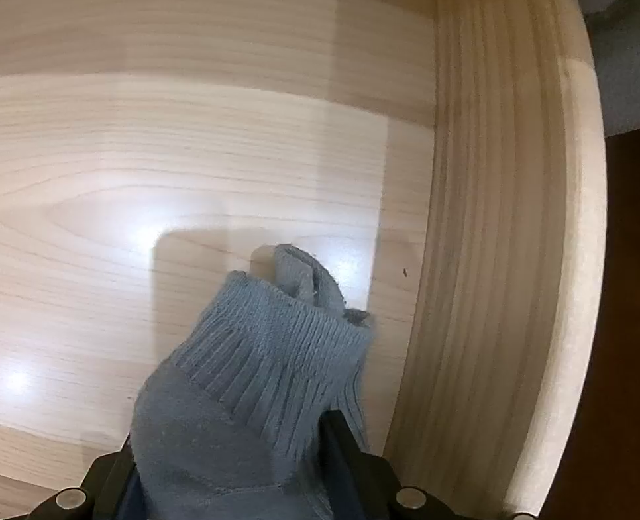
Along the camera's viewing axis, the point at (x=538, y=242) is 92 millimetres out.
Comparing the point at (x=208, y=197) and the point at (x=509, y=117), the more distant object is the point at (x=208, y=197).
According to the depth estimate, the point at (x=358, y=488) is 74 millimetres from the camera.
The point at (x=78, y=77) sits 119 millimetres from the camera.
